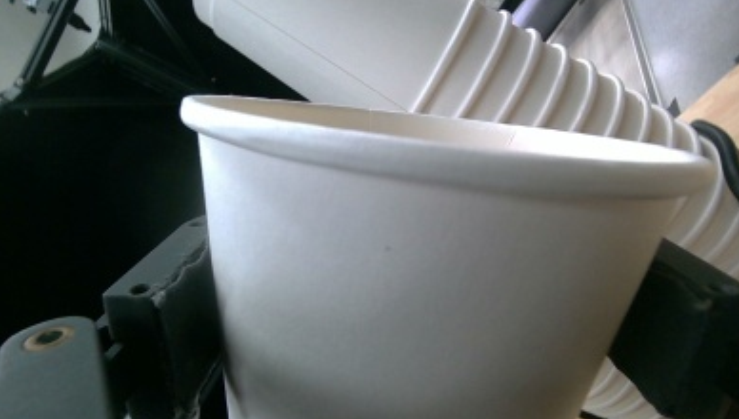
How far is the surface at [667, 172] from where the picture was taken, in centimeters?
4.8 cm, roughly.

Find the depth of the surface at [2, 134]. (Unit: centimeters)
The camera is 136.5 cm from the surface at [2, 134].

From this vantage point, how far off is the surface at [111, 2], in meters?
1.538 m.

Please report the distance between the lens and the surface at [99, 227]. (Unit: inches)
The depth is 59.3 in.

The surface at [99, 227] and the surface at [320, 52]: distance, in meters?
~1.648 m

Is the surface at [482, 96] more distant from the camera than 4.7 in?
yep

